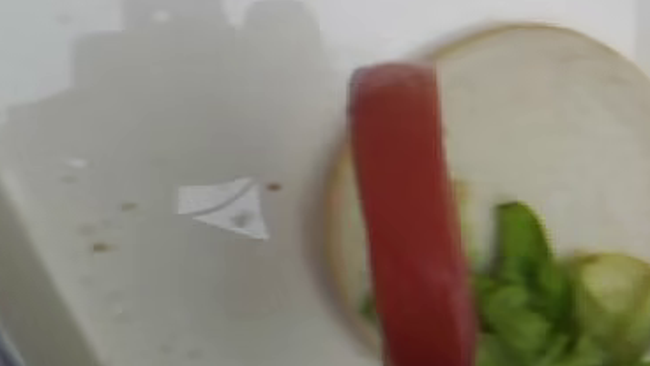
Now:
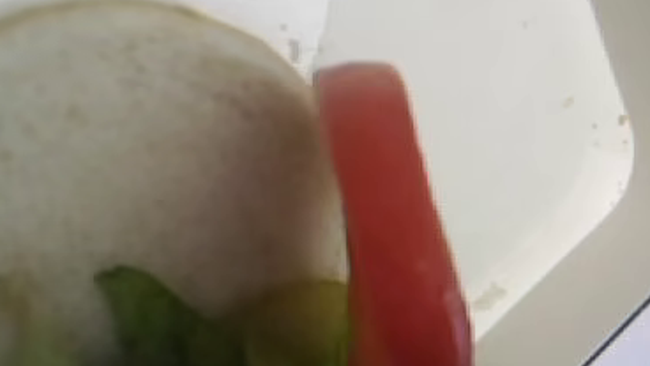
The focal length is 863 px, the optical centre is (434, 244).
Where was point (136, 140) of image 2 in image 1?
[547, 121]
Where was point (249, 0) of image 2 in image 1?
[638, 48]
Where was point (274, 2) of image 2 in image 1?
out of view
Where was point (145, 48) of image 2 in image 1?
[571, 61]
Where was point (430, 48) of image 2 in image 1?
out of view
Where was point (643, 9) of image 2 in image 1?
out of view
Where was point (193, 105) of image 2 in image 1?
[588, 106]
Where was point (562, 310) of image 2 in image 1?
out of view
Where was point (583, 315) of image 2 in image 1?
out of view
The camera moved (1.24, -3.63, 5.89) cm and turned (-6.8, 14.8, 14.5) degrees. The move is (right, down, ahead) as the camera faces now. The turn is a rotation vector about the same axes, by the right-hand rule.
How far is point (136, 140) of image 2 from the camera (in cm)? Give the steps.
Same point in image 1: (547, 121)
Lens distortion: small
With the camera's turn undone = (547, 121) rotated by (6.8, -14.8, -14.5) degrees = (276, 17)
Parallax in x = 276 - 136 = 140 px
Pixels from centre = 276 - 434 = -158 px
Depth = (focal length × move right - pixels from centre × move ahead) / parallax = (863 × 1.24 - (-158) × 5.89) / 140 = (1070.12 - (-930.62)) / 140 = 2000.74 / 140 = 14.3 cm
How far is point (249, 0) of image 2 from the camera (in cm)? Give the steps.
Same point in image 1: (638, 48)
Lens distortion: small
With the camera's turn undone = (638, 48) rotated by (6.8, -14.8, -14.5) degrees = (347, -76)
Parallax in x = 347 - 249 = 98 px
Pixels from centre = 347 - 434 = -87 px
Depth = (focal length × move right - pixels from centre × move ahead) / parallax = (863 × 1.24 - (-87) × 5.89) / 98 = (1070.12 - (-512.43)) / 98 = 1582.55 / 98 = 16.1 cm
